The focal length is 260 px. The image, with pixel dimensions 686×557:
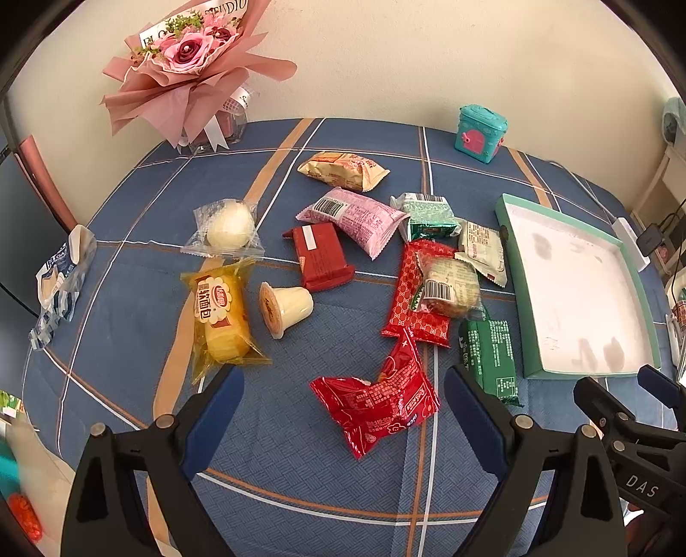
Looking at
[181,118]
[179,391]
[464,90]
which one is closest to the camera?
[179,391]

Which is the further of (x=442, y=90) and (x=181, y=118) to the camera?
(x=442, y=90)

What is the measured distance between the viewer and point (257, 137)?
0.42 metres

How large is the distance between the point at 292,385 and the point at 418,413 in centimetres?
9.9

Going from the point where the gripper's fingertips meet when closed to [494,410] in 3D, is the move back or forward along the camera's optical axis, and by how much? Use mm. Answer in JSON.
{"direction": "back", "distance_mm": 59}

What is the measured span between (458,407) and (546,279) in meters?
0.25

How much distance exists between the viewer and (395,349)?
173mm

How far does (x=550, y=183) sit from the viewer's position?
348mm

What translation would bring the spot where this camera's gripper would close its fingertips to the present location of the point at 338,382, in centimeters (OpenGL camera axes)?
(-0.2, -2.1, -3.0)

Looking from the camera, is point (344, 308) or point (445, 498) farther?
point (344, 308)

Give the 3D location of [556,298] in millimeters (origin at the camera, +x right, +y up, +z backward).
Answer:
(247, -5, -229)

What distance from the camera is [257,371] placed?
20.4 cm

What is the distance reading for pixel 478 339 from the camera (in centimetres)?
18.9

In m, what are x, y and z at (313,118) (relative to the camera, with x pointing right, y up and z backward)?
(-0.058, 0.363, -0.454)

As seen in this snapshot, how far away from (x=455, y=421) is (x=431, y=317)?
91 mm

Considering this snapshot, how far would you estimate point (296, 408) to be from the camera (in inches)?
7.45

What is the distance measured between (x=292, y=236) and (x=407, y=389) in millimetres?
193

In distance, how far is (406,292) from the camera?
22.9cm

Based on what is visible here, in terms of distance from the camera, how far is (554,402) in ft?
0.57

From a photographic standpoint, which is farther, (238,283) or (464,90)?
(464,90)

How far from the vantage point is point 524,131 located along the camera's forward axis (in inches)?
14.64

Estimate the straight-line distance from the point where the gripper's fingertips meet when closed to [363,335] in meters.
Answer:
0.09

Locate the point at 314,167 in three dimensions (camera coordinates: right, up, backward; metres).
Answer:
(-0.035, 0.158, -0.300)

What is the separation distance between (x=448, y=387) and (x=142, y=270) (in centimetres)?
34.6

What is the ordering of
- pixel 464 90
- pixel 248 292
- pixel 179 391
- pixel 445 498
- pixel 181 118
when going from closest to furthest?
1. pixel 445 498
2. pixel 179 391
3. pixel 248 292
4. pixel 181 118
5. pixel 464 90

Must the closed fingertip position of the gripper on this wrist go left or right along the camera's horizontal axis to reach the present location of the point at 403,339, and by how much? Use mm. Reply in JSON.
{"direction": "right", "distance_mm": 42}

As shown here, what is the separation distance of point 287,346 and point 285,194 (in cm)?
20.2
